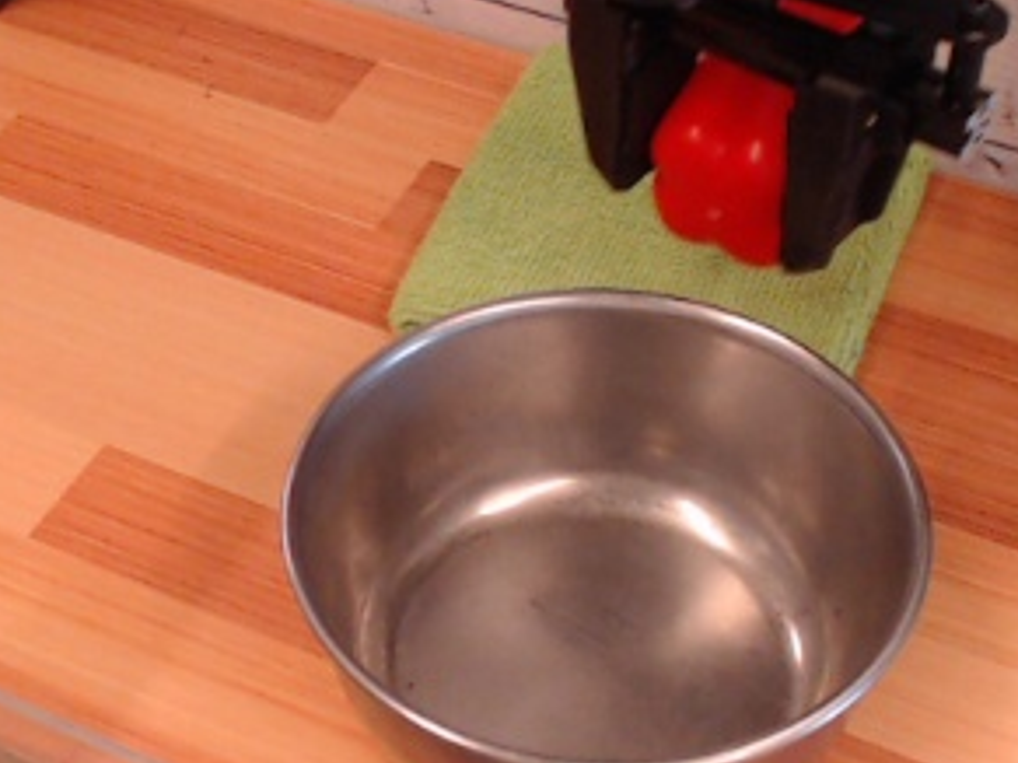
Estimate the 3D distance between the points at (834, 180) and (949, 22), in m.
0.040
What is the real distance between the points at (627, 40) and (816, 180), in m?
0.049
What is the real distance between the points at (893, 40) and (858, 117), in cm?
1.6
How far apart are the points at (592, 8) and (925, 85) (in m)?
0.068
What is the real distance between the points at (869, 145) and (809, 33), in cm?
2.7
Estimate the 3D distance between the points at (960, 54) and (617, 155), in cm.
8.5
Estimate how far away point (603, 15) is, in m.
0.425
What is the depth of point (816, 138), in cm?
40.6
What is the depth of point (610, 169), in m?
0.454
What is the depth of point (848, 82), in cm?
39.6
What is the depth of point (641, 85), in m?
0.444
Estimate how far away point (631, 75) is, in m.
0.439
